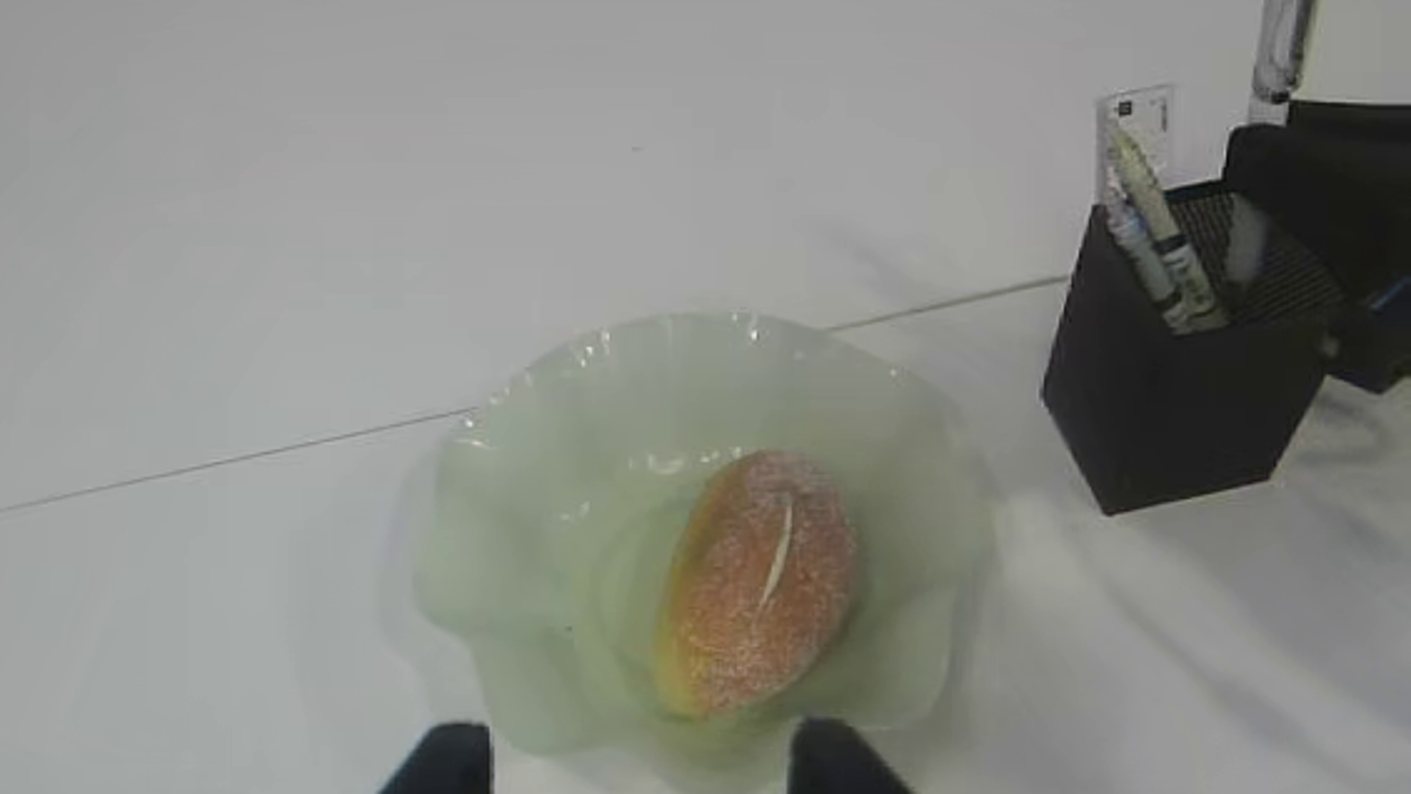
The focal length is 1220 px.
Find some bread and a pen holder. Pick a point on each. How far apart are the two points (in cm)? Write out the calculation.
Bread: pixel (757, 590), depth ~ 43.8 cm
Pen holder: pixel (1170, 415), depth ~ 46.1 cm
Gap across the image ~ 16.8 cm
Depth gap = 46.1 - 43.8 = 2.3 cm
Straight-line distance = sqrt(gap across the image**2 + depth gap**2) = sqrt(16.8**2 + 2.3**2) = 17.0 cm
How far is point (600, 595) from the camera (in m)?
0.51
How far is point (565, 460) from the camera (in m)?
0.53
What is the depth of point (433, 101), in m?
0.73
